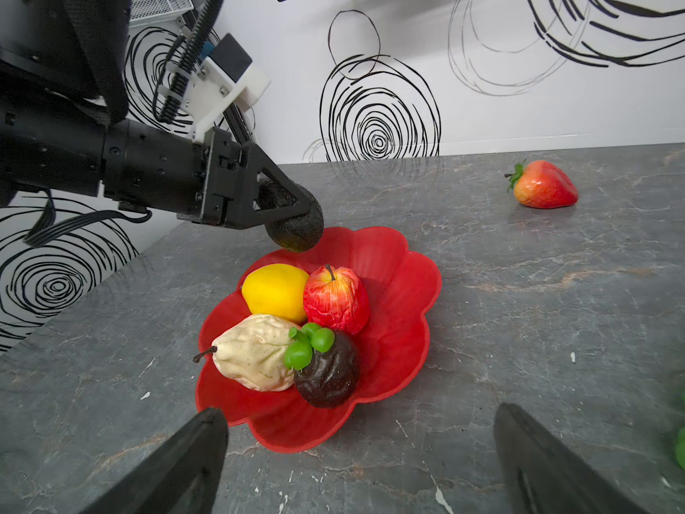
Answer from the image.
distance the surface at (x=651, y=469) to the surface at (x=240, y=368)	292 mm
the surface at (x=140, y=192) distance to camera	216 mm
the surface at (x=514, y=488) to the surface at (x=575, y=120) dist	587 mm
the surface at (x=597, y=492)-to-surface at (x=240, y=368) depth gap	191 mm
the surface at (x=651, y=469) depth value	169 mm
